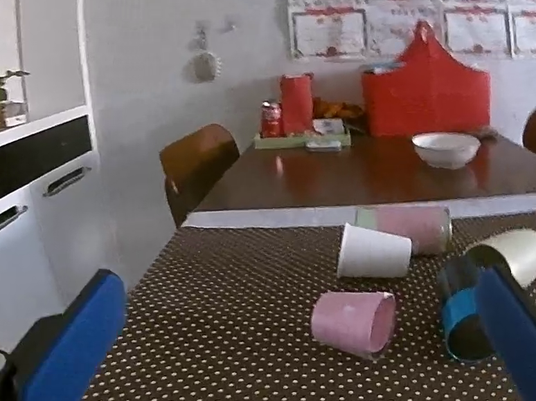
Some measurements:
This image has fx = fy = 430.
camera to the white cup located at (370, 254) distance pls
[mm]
523mm
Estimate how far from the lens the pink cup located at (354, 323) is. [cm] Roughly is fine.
38cm
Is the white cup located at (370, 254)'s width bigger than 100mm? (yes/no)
no
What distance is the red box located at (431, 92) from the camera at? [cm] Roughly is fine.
132cm
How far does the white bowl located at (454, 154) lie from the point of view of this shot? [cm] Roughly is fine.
97cm
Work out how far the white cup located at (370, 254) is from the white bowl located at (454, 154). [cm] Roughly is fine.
54cm
